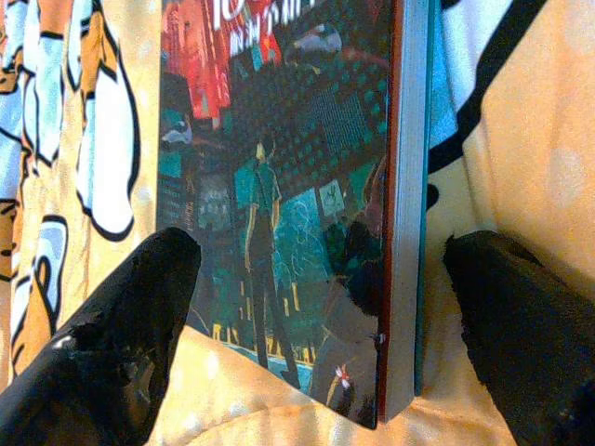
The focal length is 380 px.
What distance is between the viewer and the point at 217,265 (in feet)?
0.494

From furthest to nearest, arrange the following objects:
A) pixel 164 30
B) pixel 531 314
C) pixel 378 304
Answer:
pixel 164 30, pixel 378 304, pixel 531 314

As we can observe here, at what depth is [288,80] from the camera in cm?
11.5

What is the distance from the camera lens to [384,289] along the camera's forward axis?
0.091 metres

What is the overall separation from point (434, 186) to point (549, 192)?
0.026m

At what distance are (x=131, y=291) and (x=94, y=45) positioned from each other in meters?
0.274

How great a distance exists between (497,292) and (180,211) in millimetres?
135

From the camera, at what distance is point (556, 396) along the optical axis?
0.199ft

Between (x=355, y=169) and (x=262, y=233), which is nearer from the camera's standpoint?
(x=355, y=169)

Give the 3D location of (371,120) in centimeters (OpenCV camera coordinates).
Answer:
(1.8, -2.5, 9.2)

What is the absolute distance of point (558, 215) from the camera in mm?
84

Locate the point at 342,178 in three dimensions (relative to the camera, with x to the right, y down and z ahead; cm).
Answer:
(1.2, -1.1, 10.0)

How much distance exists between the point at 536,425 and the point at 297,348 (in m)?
0.064

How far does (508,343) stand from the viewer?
7.5cm

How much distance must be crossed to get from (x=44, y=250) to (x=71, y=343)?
1.180 feet

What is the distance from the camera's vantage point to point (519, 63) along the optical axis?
8.7 cm

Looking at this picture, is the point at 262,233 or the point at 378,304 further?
the point at 262,233

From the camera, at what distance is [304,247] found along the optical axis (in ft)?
0.369

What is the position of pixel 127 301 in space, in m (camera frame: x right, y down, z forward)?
(-0.029, 0.014, 0.065)

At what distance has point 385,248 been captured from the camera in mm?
91

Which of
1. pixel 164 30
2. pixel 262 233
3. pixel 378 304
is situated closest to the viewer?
pixel 378 304

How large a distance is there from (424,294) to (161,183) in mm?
139

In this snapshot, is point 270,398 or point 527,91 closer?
point 527,91
